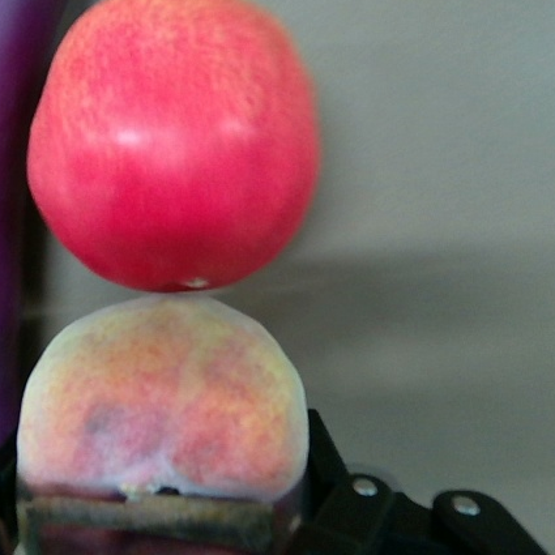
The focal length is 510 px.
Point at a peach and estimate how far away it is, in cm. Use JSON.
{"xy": [163, 391], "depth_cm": 10.6}
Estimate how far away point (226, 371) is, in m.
0.11
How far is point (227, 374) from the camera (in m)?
0.11
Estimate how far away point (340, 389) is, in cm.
18.6
